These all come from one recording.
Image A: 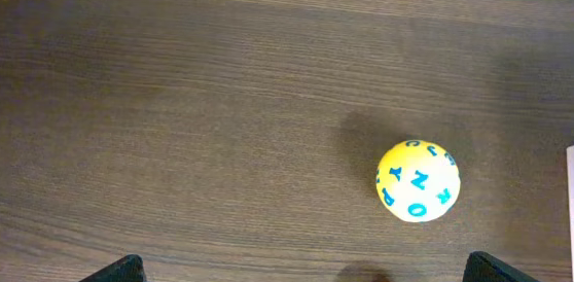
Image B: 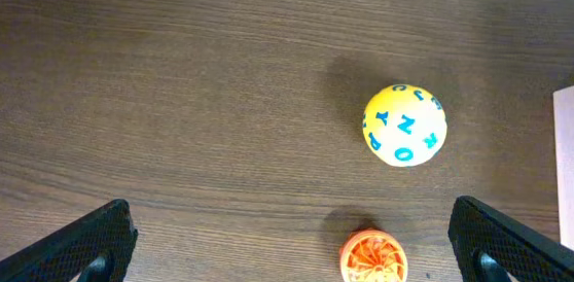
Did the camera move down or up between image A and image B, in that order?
Down.

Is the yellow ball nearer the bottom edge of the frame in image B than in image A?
No.

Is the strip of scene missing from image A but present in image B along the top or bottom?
Bottom.

